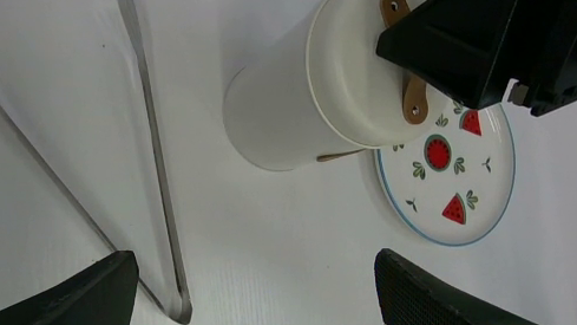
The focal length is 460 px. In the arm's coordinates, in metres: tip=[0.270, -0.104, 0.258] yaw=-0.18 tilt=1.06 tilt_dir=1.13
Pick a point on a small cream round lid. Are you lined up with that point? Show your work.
Small cream round lid: pixel (356, 88)
Going straight down, the gripper lands at: (126, 262)
Offset right in the image ≈ 0.100 m
Offset up in the image ≈ 0.099 m
Image right, in the arm's axes = (cos(yaw), sin(yaw)) = (cos(-0.18), sin(-0.18)) = (0.984, -0.179)
Image up, in the arm's axes = (-sin(yaw), cos(yaw)) = (0.179, 0.984)
Move = offset right * image right + offset up * image up = 0.100 * (0.984, -0.179) + 0.099 * (0.179, 0.984) = (0.116, 0.080) m
New position = tip + move = (0.270, -0.104) + (0.116, 0.080) = (0.386, -0.024) m
Distance to move = sqrt(0.116^2 + 0.080^2) = 0.141 m
Lined up (within 0.02 m)? 0.141 >= 0.02, so no
